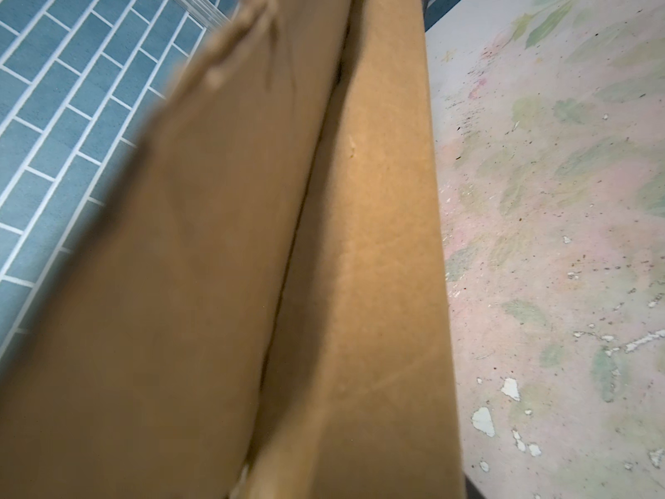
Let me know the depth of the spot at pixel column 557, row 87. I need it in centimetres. ~32.2 cm
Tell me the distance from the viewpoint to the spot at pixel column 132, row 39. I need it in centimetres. ~58.6 cm
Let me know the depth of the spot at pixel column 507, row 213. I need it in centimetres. ~30.2 cm
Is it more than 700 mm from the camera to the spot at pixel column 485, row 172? No
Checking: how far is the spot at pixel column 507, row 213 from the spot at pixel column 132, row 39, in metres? ~0.748 m
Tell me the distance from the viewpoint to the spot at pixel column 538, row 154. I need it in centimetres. ~30.6 cm
